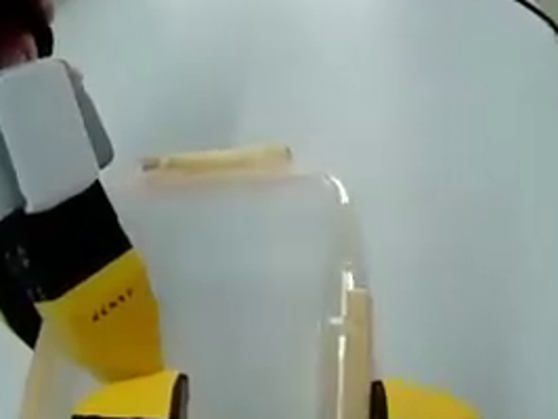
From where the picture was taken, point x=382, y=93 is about 27.8 centimeters away.
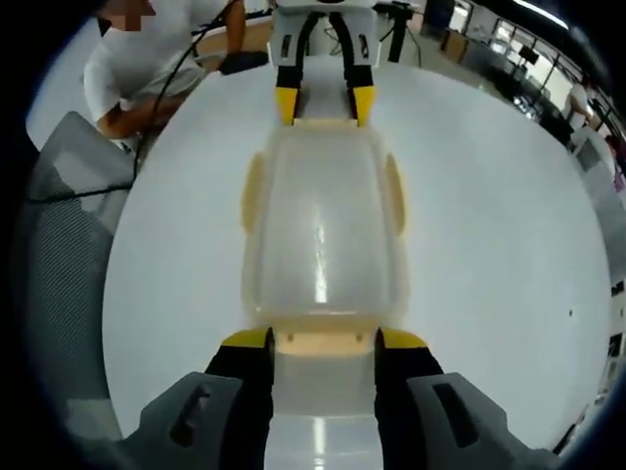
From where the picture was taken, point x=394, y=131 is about 19.1 centimeters away.
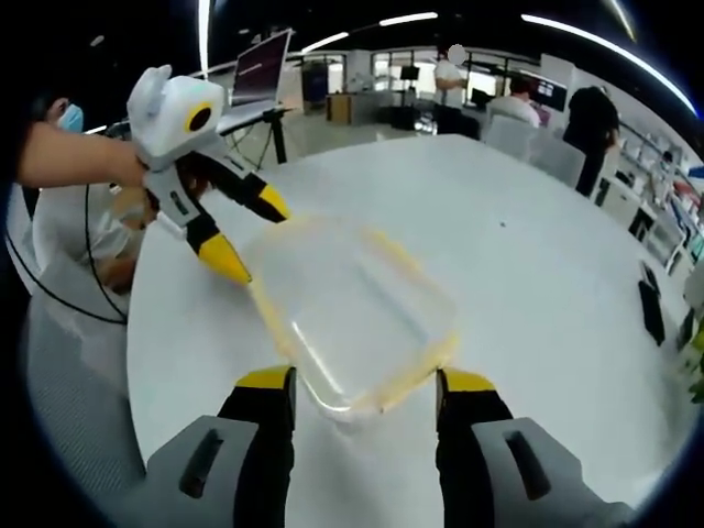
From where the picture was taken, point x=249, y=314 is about 22.4 centimeters away.
